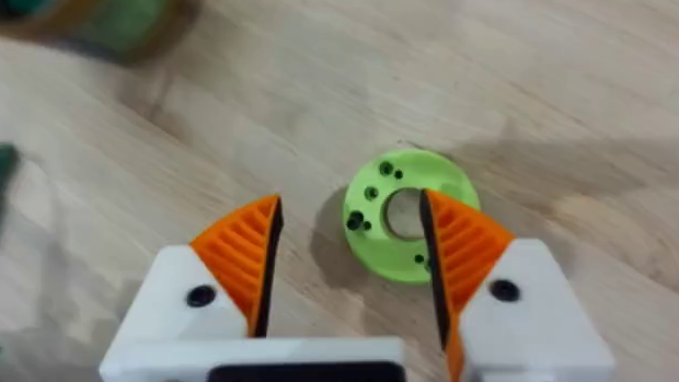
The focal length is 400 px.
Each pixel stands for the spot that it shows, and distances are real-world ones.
straight-line distance point (287, 66) to point (319, 291): 17.2 cm
range to point (287, 66): 30.5 cm
point (384, 58) depth: 28.6 cm
distance between point (529, 185) and point (450, 78): 8.9 cm
range to point (297, 50): 30.3 cm
